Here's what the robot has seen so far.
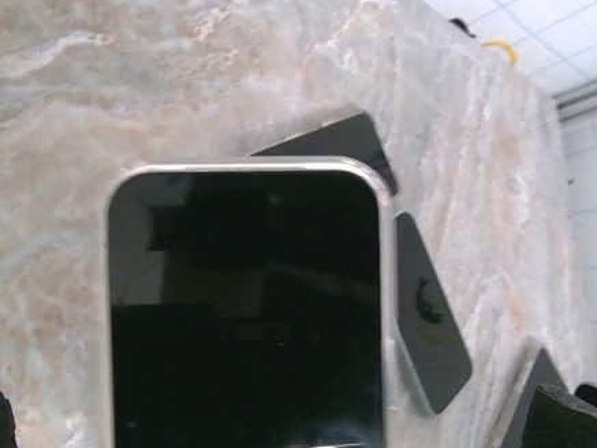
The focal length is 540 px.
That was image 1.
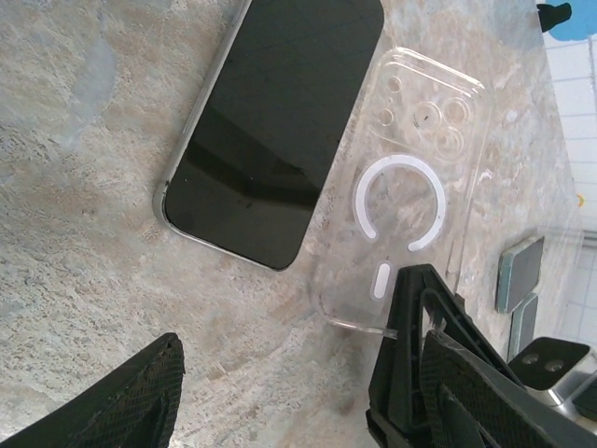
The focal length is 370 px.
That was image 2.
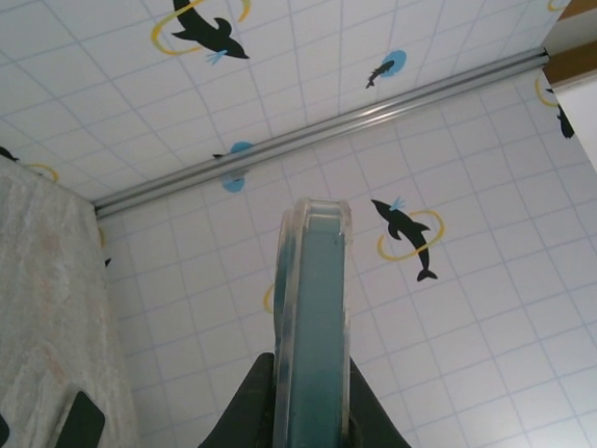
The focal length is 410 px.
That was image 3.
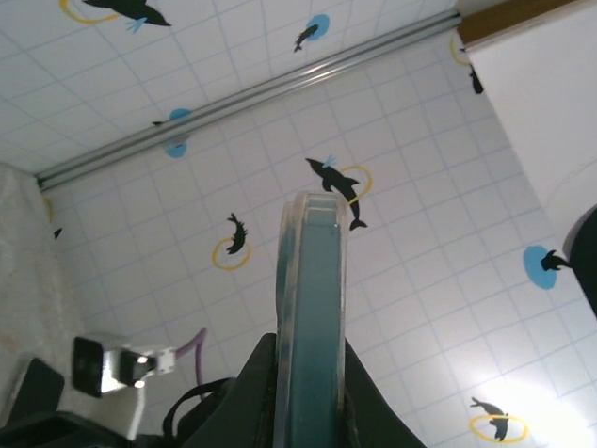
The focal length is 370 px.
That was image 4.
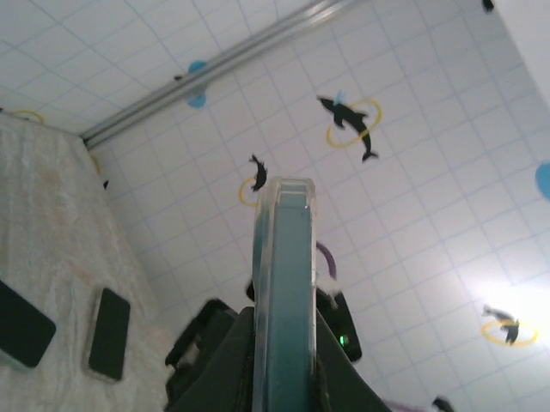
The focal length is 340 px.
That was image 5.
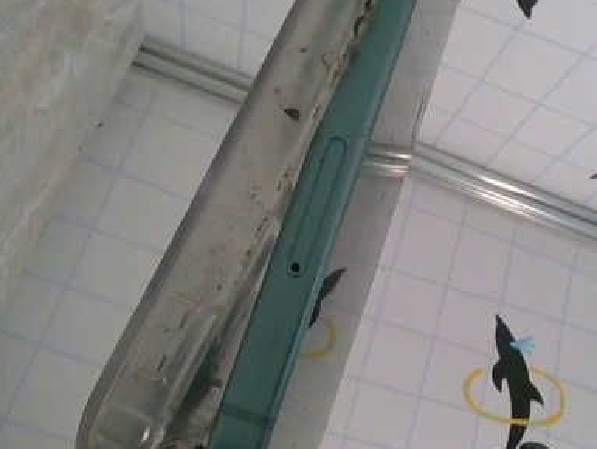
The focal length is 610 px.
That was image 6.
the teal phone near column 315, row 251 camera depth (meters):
0.081
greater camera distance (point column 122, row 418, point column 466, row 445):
point column 466, row 445
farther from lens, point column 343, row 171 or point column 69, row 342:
point column 69, row 342
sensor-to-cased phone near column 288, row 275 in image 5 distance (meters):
0.072
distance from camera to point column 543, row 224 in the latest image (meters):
0.800
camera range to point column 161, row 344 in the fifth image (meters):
0.671
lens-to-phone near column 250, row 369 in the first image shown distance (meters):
0.134
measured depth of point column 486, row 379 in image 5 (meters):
0.737
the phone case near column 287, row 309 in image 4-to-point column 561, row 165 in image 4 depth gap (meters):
1.031
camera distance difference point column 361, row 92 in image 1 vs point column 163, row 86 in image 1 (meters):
0.132
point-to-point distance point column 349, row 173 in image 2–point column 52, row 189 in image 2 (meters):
0.141
